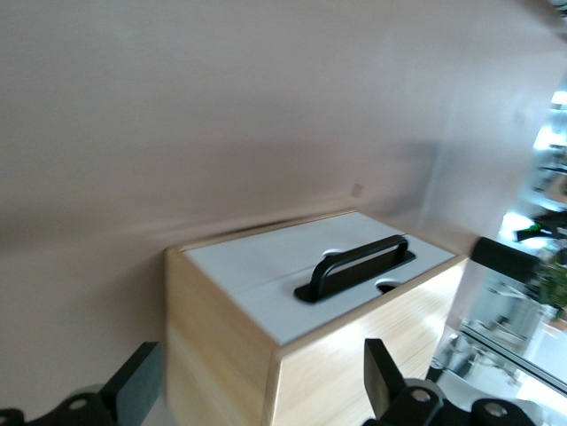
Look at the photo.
How far ahead of the fingertips, along the gripper's axis, is the handle seen at 359,272 (inches)? A rough figure will do. Tell me briefly. Answer: Estimated 9 inches.
Determine the left-right offset of the handle seen at 359,272 from the fingertips. [inches] A rough figure will do. Tell me briefly. Answer: About 4 inches to the right.
